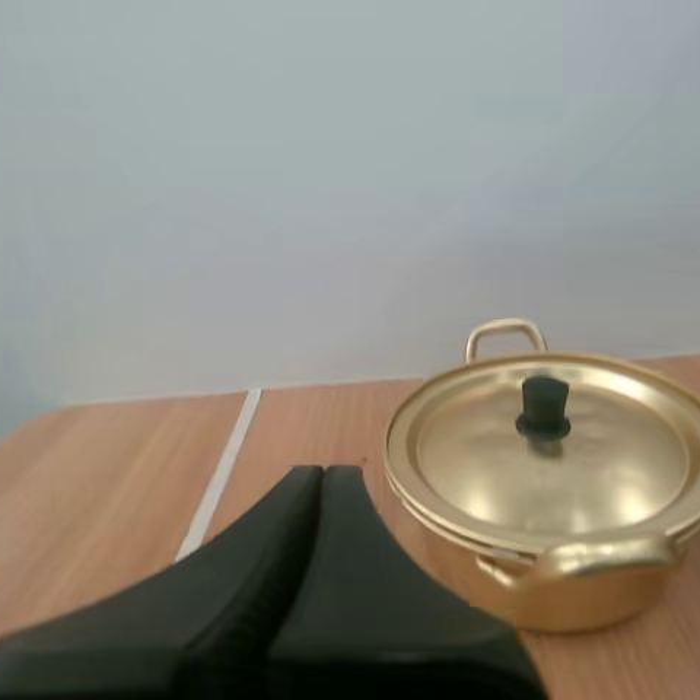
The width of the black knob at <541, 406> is 2.0 cm.
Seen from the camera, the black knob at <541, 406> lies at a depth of 27.7 cm.
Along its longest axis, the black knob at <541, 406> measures 3.2 cm.
